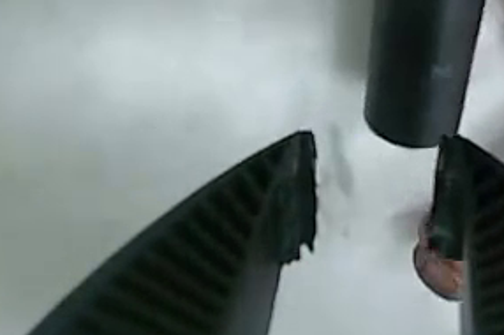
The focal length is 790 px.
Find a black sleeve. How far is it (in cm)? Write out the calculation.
Location: (425, 32)
Endpoints: (372, 29), (477, 43)
Span in the image = sqrt((477 - 372)**2 + (43 - 29)**2) = 106 px
Physical span ~ 1.9 cm
Depth = focal length * physical span / span in the image = 790 * 1.9 / 106 = 14.2 cm
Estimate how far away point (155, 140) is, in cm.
15.9
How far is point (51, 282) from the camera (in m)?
0.18
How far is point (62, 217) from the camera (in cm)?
16.8
